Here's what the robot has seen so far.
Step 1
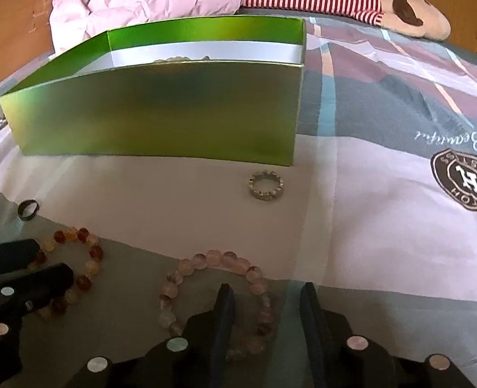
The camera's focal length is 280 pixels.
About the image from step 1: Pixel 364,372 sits 5.5 cm from the camera.
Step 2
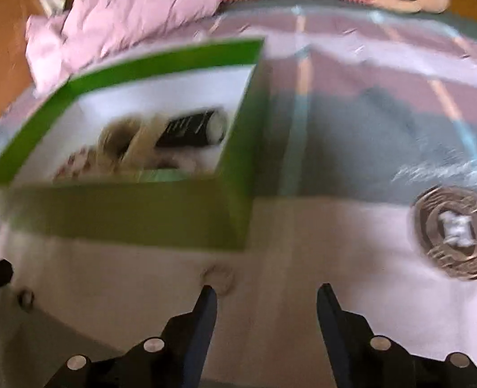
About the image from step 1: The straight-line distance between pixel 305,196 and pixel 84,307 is 14.0 cm.
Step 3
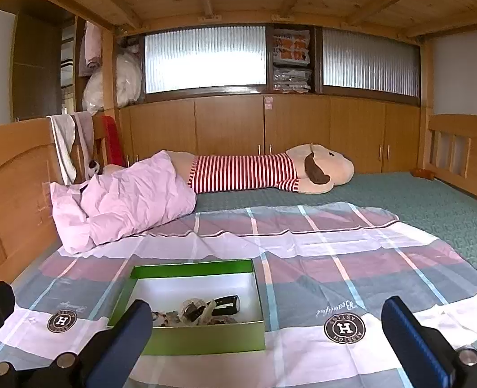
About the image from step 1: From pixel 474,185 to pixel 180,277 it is 23.4 cm.
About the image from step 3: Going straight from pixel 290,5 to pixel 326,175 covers 86.8 cm.
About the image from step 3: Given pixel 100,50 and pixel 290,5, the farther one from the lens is pixel 100,50.
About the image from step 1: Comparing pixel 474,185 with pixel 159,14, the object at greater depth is pixel 159,14.
